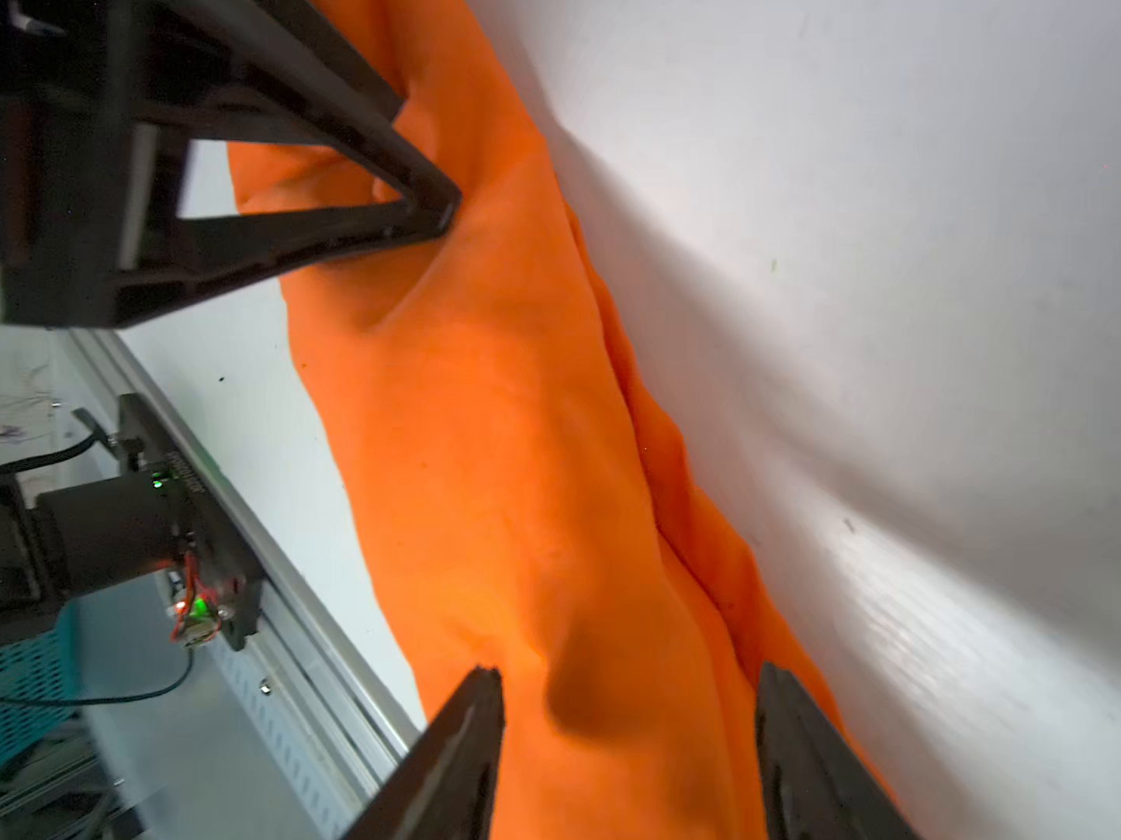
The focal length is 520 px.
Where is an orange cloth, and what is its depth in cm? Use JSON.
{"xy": [555, 561], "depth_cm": 11.4}
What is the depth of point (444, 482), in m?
0.128
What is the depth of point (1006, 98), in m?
0.098
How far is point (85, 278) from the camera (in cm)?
9.5
